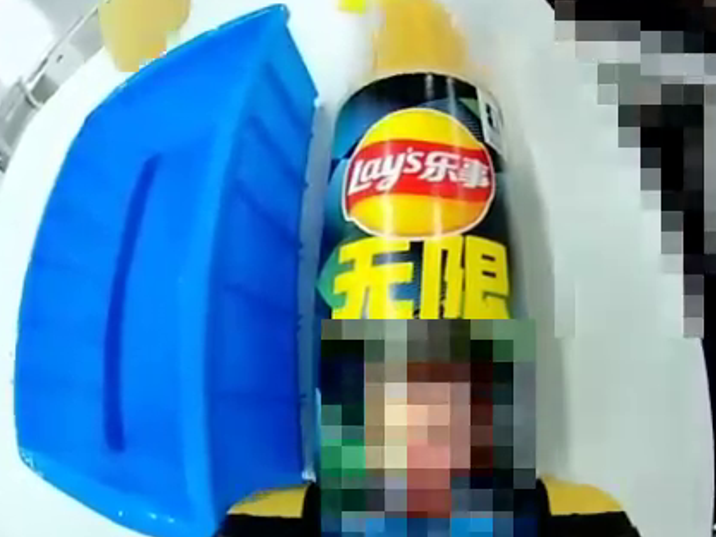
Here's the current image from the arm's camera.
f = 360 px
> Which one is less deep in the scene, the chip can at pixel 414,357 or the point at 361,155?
The chip can at pixel 414,357
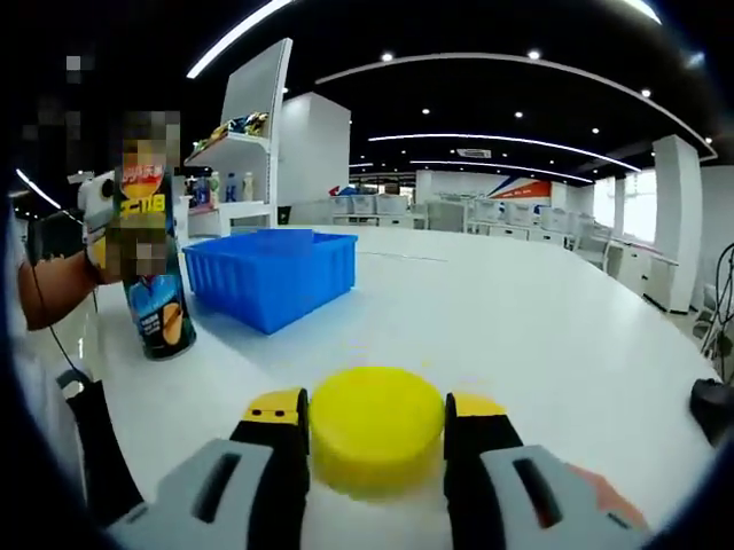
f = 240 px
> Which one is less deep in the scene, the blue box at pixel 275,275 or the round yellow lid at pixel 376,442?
The round yellow lid
